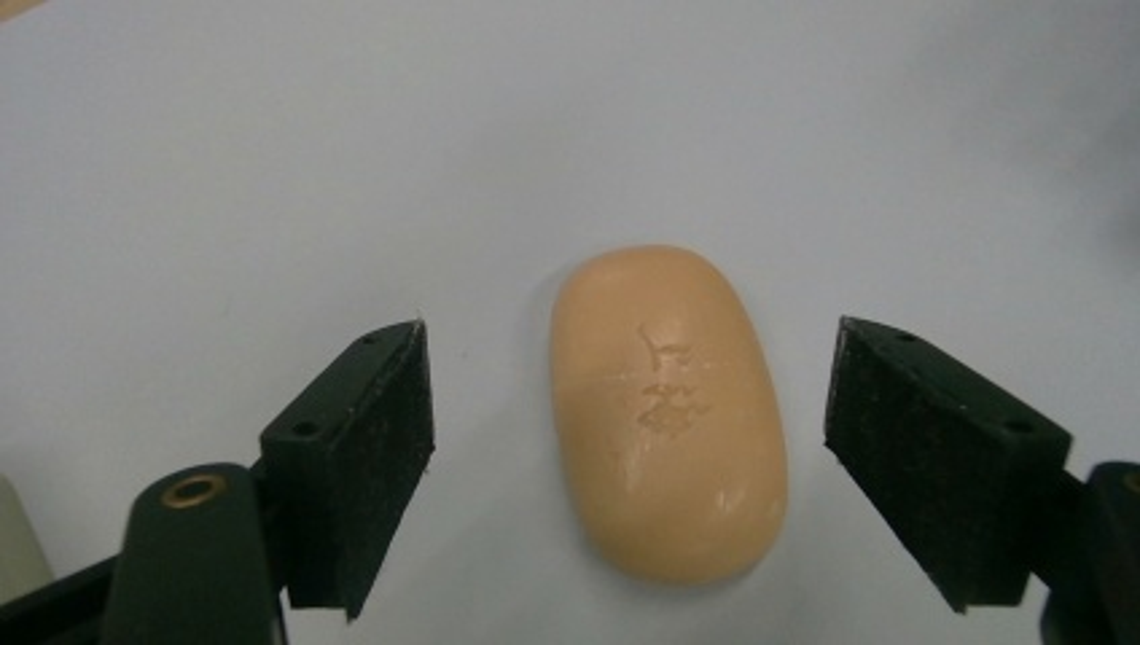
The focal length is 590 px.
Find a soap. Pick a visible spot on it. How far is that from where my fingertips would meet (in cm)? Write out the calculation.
Where the fingertips would meet: pixel (620, 361), depth: about 11.4 cm
Soap: pixel (670, 409), depth: about 14.2 cm
Ahead = object depth - fingertip depth = 14.2 - 11.4 = 2.8 cm
Right of the fingertips: about 1.5 cm
Down from the fingertips: about 1.4 cm
Distance = sqrt(ahead^2 + right^2 + down^2) = sqrt(2.8^2 + 1.5^2 + 1.4^2) = 3.5 cm
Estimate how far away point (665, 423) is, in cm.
14.1
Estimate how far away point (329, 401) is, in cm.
7.3
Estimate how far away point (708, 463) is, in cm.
13.7
